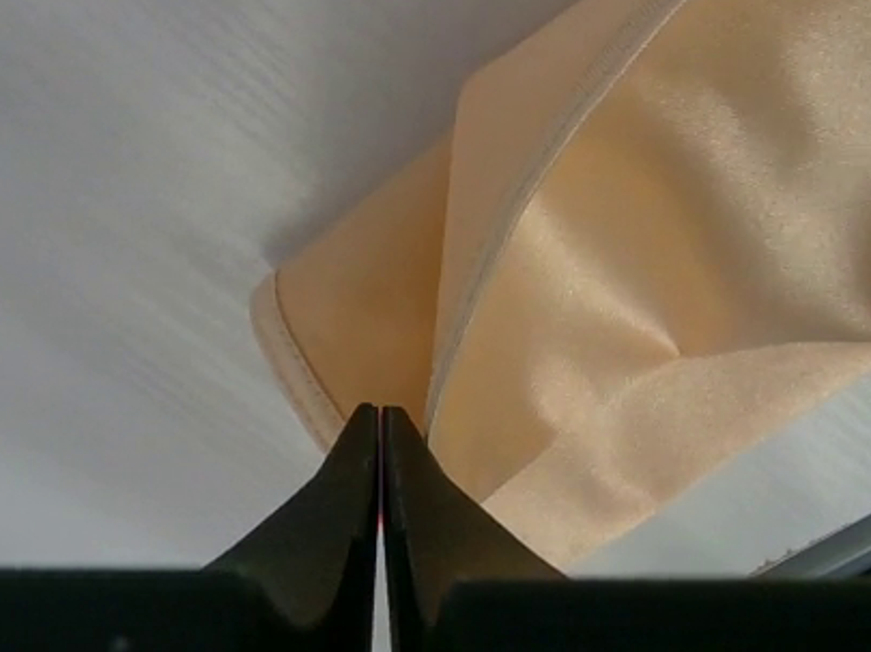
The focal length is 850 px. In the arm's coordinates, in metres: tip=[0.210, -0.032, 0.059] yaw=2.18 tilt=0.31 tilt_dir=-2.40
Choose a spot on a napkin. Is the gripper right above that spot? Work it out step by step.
Napkin: pixel (738, 166)
Spot straight below the gripper: (384, 321)
Gap right in the image ≈ 0.067 m
Gap up in the image ≈ 0.035 m
Image right, in the arm's axes = (cos(yaw), sin(yaw)) = (cos(2.18), sin(2.18)) = (-0.572, 0.820)
Image up, in the arm's axes = (-sin(yaw), cos(yaw)) = (-0.820, -0.572)
Move = gap right * image right + gap up * image up = 0.067 * (-0.572, 0.820) + 0.035 * (-0.820, -0.572) = (-0.067, 0.035) m
New position = tip + move = (0.210, -0.032) + (-0.067, 0.035) = (0.143, 0.003) m
Length of the move = sqrt((-0.067)^2 + 0.035^2) = 0.076 m
Lined up (within 0.02 m)? 0.076 >= 0.02, so no
